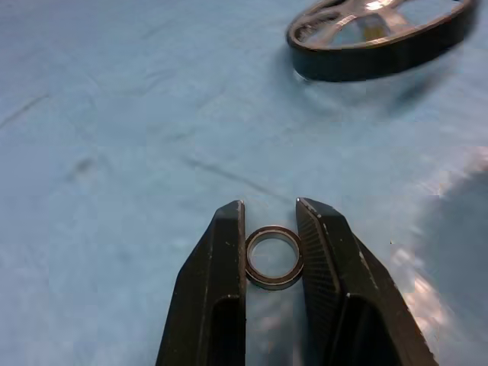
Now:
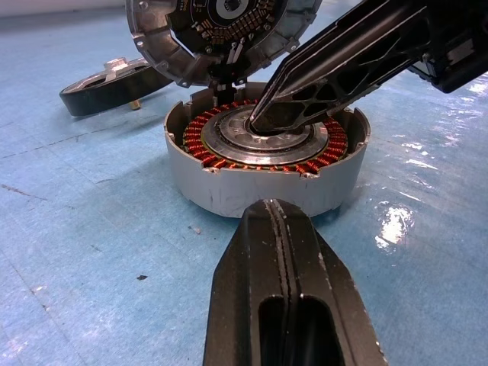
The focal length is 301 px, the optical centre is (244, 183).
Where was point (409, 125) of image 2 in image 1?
out of view
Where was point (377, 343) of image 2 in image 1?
on the gripper
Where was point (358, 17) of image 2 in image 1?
out of view
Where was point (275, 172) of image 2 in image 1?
out of view
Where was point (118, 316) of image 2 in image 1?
out of view
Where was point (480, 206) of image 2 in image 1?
out of view
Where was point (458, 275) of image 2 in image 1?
out of view
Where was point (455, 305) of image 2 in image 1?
out of view
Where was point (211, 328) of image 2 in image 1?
on the gripper
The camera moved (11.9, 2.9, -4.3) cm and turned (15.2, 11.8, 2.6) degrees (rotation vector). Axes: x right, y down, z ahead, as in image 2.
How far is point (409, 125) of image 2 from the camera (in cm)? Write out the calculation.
Match in image 1: out of view, so can't triangulate
Depth by eye ≈ 21.2 cm
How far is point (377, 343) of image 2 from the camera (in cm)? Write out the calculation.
Match in image 1: it moves with the camera, so can't triangulate
Depth by eye ≈ 5.3 cm
